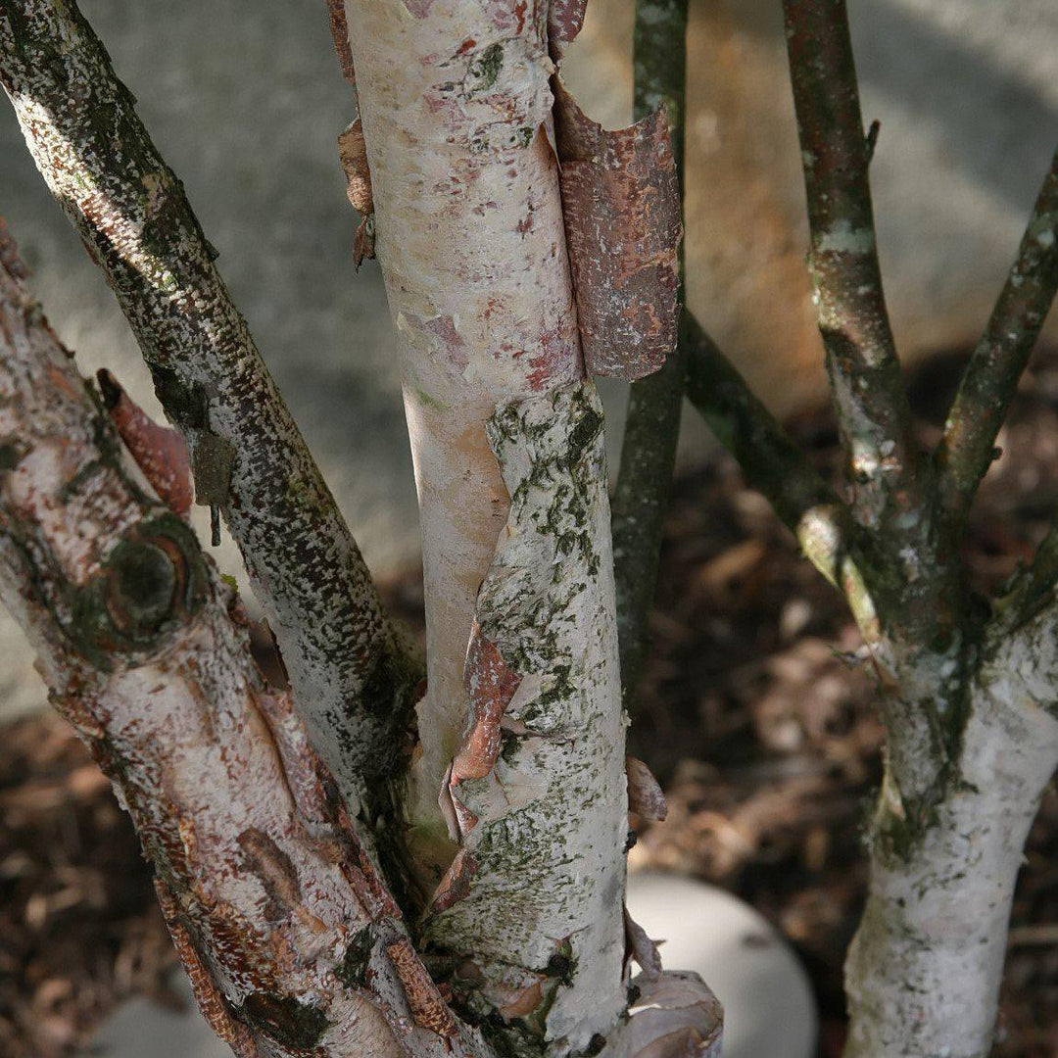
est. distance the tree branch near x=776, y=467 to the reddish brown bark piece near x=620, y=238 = 28.5 centimetres.
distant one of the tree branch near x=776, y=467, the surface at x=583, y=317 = The tree branch near x=776, y=467.
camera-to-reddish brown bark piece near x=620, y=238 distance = 59.8 centimetres.
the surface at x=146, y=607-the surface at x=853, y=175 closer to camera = The surface at x=146, y=607.
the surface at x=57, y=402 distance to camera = 53.2 centimetres.
